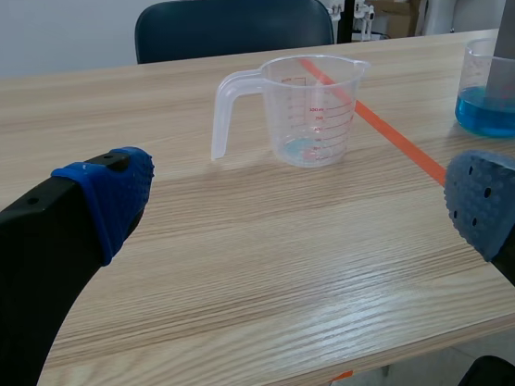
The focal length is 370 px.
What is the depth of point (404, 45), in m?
0.71
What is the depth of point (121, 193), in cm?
9.7
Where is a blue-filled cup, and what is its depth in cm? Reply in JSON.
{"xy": [493, 117], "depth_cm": 37.0}
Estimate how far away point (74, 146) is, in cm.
39.7
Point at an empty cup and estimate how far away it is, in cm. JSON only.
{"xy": [312, 112], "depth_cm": 30.1}
